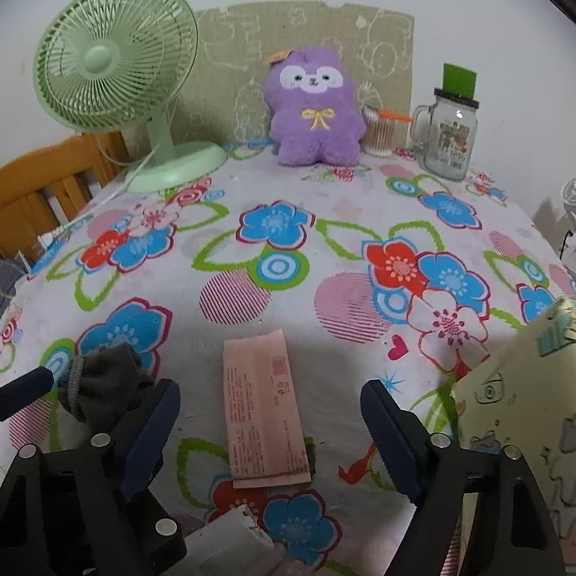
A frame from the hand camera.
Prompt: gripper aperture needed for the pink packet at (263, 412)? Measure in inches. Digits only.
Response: 1.6

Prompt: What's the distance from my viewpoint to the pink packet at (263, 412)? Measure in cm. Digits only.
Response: 14.2

